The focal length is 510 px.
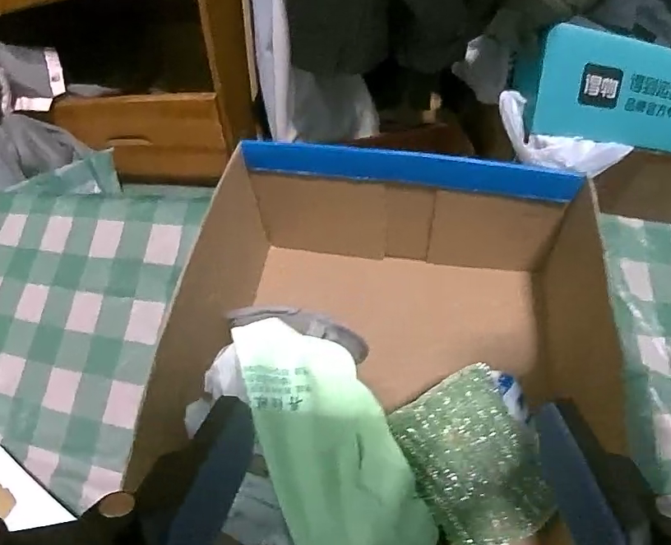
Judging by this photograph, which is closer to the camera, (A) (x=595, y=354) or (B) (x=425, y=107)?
(A) (x=595, y=354)

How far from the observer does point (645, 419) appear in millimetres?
296

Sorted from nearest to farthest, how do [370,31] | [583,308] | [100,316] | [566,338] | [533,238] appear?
1. [583,308]
2. [566,338]
3. [533,238]
4. [100,316]
5. [370,31]

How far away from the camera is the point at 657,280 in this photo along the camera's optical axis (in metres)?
0.36

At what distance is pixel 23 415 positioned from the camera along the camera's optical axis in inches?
13.28

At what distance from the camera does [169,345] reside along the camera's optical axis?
9.76 inches

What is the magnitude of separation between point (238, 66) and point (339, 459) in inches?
27.05

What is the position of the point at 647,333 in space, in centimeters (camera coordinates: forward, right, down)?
(33.6, 24.1, 4.8)

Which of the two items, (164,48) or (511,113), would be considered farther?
(164,48)

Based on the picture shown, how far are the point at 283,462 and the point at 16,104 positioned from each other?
887 millimetres

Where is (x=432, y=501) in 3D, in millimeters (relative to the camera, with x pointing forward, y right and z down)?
(231, 46, 115)

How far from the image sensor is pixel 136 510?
0.253 feet

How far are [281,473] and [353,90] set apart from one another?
2.345ft

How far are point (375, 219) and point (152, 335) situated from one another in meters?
0.19

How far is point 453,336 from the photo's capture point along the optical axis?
0.35 metres

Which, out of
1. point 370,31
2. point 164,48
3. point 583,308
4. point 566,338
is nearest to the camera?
point 583,308

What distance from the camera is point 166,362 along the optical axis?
24.3 cm

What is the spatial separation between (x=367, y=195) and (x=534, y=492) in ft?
0.70

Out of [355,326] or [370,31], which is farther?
[370,31]

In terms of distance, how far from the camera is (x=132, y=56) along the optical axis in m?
0.96

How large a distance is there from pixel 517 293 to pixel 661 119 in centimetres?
35.6

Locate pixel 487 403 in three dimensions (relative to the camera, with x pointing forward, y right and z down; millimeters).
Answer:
(256, 81, 71)

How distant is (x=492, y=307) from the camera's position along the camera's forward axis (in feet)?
1.18
